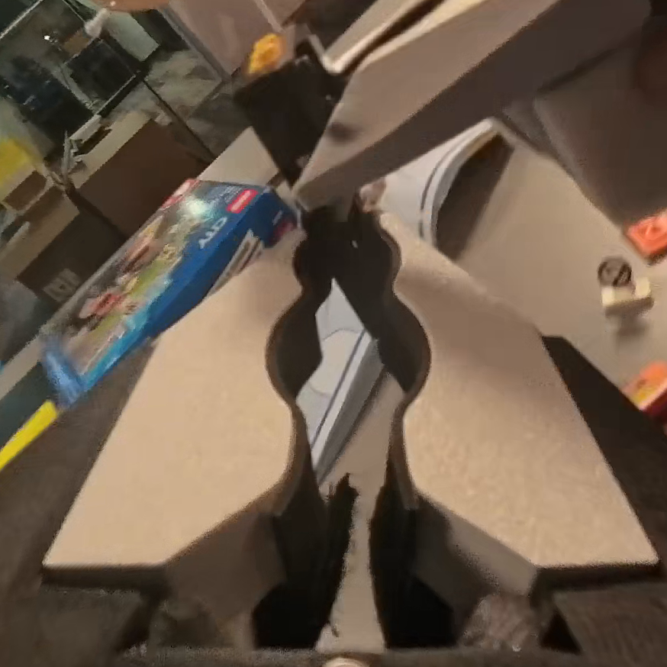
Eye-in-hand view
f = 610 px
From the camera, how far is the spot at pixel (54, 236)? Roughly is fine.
272 centimetres
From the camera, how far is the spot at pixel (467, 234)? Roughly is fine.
30 centimetres
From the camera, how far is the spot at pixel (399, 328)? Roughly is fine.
10 centimetres
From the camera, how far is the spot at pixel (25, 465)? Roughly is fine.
8 centimetres
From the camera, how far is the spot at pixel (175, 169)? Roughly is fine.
284 centimetres
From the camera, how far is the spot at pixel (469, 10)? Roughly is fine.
10 centimetres
